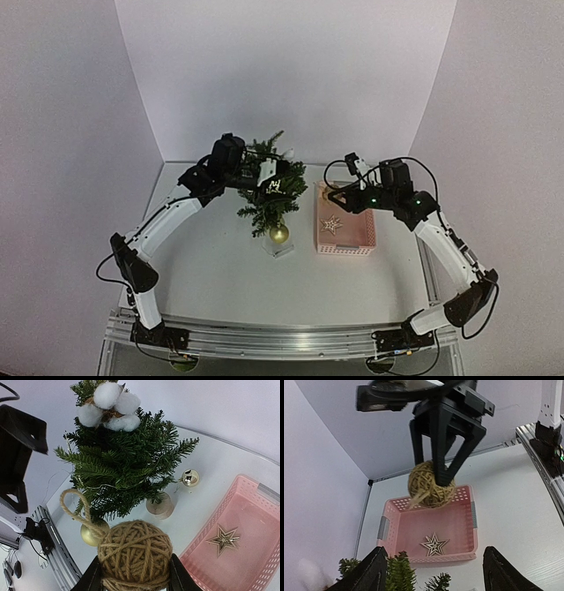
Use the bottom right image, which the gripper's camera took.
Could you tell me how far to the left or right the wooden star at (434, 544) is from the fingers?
left 6 mm
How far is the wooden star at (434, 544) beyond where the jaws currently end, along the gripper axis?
270 mm
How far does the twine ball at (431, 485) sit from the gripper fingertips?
88 mm
